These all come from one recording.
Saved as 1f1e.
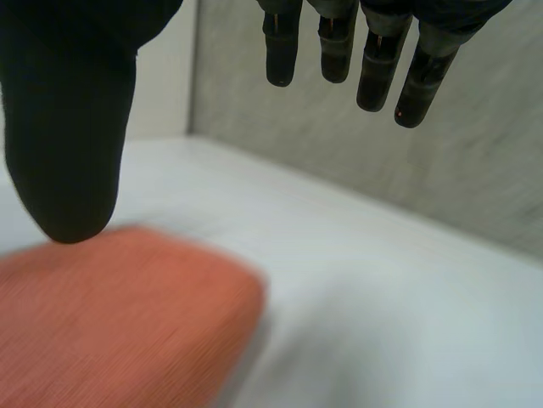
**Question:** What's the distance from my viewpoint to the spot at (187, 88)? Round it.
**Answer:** 87 cm.

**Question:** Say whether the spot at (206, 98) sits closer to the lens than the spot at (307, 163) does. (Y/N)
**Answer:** N.

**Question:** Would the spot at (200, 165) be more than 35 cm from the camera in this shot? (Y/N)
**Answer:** Y.

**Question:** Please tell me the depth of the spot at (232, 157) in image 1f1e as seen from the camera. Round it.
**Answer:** Maybe 77 cm.

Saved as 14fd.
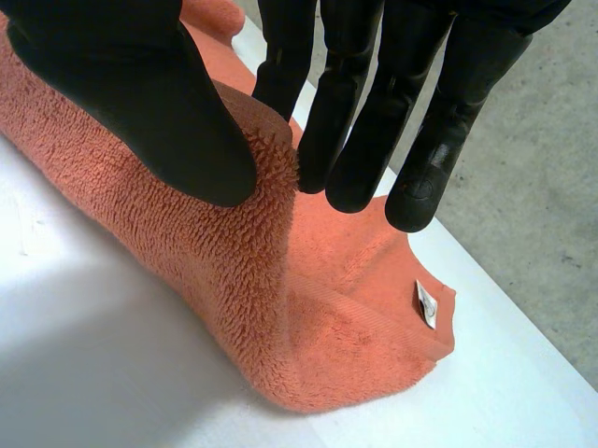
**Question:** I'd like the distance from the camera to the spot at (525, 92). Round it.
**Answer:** The spot at (525, 92) sits about 57 cm away.

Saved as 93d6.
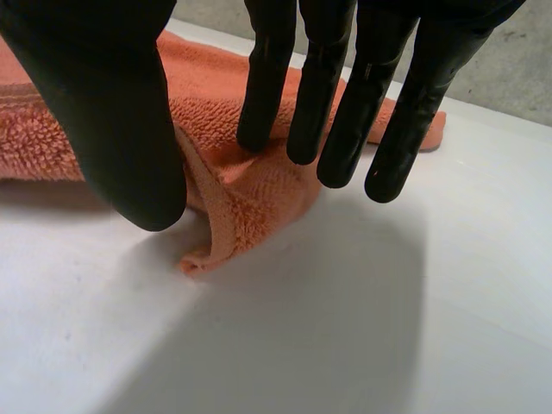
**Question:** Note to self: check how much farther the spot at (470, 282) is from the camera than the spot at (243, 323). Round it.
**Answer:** The spot at (470, 282) is 4 cm farther back.

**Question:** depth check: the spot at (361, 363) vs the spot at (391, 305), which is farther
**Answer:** The spot at (391, 305), it's more distant.

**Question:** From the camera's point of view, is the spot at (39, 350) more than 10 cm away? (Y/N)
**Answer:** Y.

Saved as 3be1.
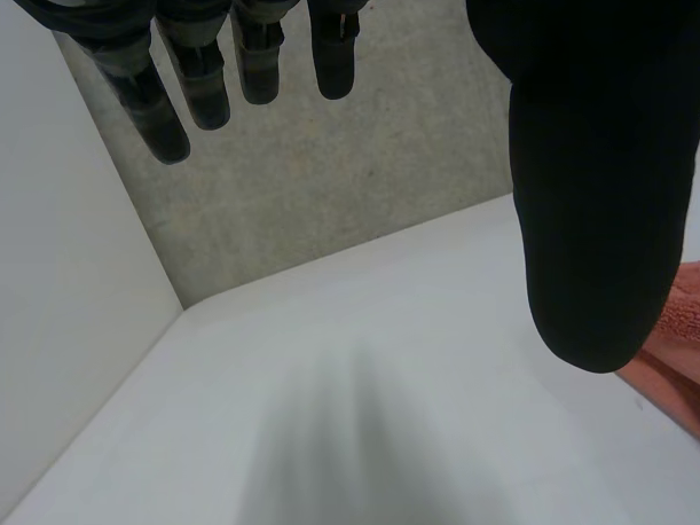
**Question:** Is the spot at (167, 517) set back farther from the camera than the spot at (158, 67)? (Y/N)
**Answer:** N.

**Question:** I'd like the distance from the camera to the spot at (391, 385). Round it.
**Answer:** 30 cm.

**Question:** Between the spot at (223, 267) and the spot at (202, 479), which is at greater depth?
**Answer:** That's the spot at (223, 267).

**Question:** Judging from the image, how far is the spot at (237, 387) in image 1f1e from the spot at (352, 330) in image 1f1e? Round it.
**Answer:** Roughly 12 cm.

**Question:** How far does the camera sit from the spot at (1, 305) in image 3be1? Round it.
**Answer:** The depth is 38 cm.

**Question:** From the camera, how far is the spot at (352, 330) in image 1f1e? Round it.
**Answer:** Its depth is about 32 cm.

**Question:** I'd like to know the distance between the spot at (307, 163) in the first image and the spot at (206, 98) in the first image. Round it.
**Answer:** Straight line: 34 cm.

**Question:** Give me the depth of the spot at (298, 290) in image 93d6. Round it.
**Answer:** About 21 cm.

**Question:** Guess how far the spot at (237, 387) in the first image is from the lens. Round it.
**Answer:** 25 cm or so.

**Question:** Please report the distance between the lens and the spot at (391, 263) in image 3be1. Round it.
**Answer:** Around 57 cm.

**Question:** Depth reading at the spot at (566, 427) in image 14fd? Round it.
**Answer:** Approximately 41 cm.

